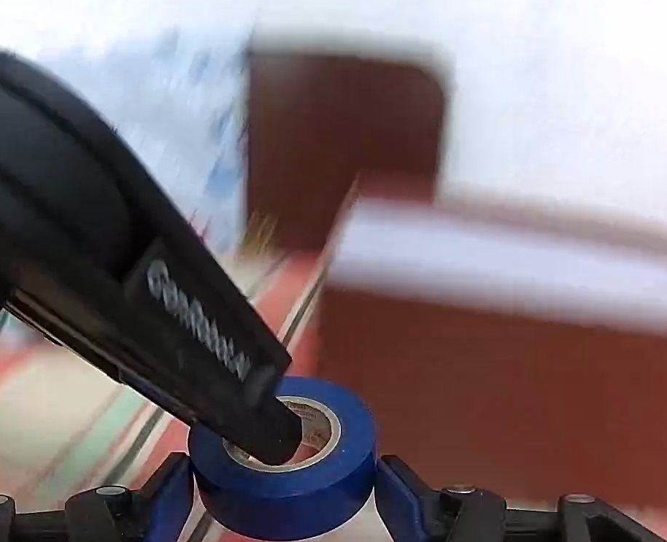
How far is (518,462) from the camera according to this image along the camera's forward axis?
229 mm

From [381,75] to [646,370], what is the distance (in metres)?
0.405

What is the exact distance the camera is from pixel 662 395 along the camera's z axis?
0.195 meters

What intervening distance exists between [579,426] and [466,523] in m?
0.161

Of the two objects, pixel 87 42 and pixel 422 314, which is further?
pixel 87 42

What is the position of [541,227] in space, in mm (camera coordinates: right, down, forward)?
(147, -33, 364)

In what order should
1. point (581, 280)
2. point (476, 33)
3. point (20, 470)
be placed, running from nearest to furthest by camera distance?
point (20, 470) < point (581, 280) < point (476, 33)

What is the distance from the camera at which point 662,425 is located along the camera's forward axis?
0.654 feet

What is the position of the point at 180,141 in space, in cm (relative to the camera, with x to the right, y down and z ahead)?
(-16.1, -14.2, 55.5)

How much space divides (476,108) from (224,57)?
26.4 centimetres

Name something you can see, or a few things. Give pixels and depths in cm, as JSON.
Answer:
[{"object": "blue tape roll", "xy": [287, 480], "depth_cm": 11.3}, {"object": "brown box", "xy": [571, 399], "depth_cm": 21.1}]

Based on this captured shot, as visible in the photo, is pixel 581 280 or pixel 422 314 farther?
pixel 581 280

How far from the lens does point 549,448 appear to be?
222 mm

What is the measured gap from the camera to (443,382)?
0.752 feet

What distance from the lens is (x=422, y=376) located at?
232mm

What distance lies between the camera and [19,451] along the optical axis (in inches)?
8.14

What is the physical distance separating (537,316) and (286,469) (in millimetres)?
128

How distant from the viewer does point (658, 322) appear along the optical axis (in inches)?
7.33
